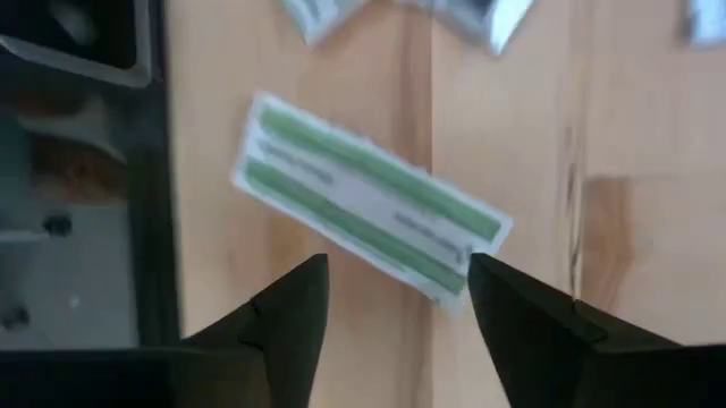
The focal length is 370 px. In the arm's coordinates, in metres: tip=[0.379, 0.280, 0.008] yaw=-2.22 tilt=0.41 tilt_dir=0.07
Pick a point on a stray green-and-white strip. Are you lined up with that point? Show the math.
Stray green-and-white strip: at (369, 212)
Going straight down, the gripper lands at: (408, 259)
Gap right in the image ≈ -0.013 m
Gap up in the image ≈ 0.015 m
Image right, in the arm's axes = (cos(yaw), sin(yaw)) = (cos(-2.22), sin(-2.22)) = (-0.605, -0.797)
Image up, in the arm's axes = (-sin(yaw), cos(yaw)) = (0.797, -0.605)
Move = gap right · image right + gap up · image up = -0.013 · (-0.605, -0.797) + 0.015 · (0.797, -0.605) = (0.020, 0.001) m
Goal = tip + move = (0.379, 0.280) + (0.020, 0.001) = (0.399, 0.281) m
Distance to move = √(0.020² + 0.001²) = 0.02002 m
Lined up (within 0.02 m)? 0.02002 ≥ 0.02, so no
